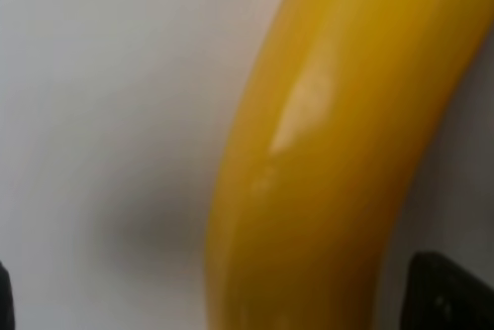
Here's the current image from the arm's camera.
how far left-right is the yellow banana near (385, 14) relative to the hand It comes to 0.034 m right.
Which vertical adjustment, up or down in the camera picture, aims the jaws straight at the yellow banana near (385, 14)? Nudge it up.
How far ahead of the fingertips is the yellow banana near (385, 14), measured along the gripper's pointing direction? Roughly 0.011 m.
